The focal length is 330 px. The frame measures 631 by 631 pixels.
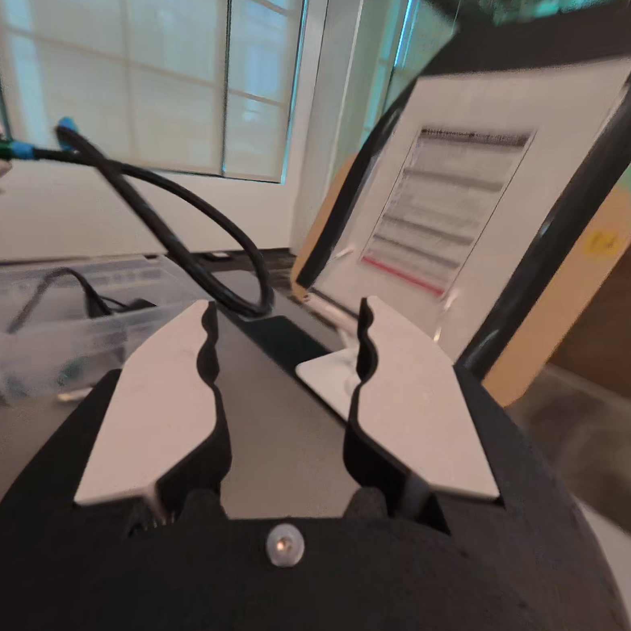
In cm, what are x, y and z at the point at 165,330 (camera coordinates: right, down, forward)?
(-4.9, 0.5, 10.2)

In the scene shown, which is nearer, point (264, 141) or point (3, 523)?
point (3, 523)

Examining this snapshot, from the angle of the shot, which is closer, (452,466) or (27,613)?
(27,613)

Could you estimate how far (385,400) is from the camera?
0.268 feet

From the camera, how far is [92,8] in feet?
6.657

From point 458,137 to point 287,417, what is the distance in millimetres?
395

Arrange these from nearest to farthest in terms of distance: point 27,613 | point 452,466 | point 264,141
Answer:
point 27,613, point 452,466, point 264,141

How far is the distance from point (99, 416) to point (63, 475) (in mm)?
15

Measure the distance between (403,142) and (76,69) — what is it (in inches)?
110.17

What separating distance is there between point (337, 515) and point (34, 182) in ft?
9.436

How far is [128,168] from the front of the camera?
185 millimetres

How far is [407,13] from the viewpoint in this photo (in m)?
3.726

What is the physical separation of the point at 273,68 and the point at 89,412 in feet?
12.132

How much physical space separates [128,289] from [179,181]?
2607 millimetres

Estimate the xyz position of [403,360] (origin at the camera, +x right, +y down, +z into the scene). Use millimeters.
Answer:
(24, 13, 95)

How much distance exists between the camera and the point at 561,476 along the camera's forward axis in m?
1.486

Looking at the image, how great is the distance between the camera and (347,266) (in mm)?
449

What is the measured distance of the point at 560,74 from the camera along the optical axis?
321mm

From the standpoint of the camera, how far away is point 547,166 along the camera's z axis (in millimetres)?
318

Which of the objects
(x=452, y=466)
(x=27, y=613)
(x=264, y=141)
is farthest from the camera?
(x=264, y=141)

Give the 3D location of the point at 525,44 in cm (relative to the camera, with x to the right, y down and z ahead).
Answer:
(23.7, -31.0, 39.7)

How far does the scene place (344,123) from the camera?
11.031ft
